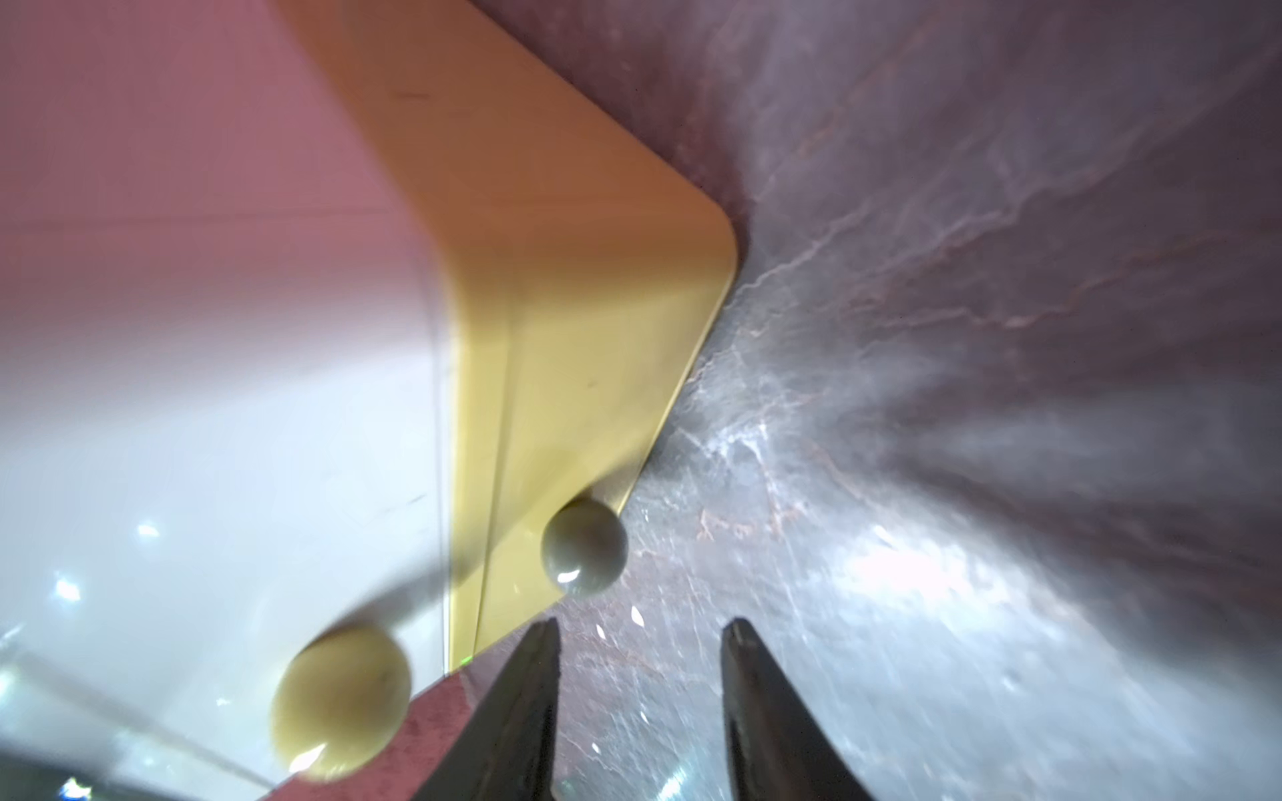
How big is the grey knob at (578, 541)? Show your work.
True size ≈ 2.7 cm
Opposite edges: (553, 516), (616, 579)
Size in pixels = √((616 − 553)² + (579 − 516)²) = 89 px
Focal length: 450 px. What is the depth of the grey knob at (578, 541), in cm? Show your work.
Distance = focal length × true size / size in pixels = 450 × 2.7 / 89 = 13.7 cm
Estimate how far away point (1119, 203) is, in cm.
6.5
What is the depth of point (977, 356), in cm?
8.3
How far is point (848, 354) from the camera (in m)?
0.10
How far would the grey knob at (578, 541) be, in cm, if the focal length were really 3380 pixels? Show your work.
Distance = focal length × true size / size in pixels = 3380 × 2.7 / 89 = 102.5 cm
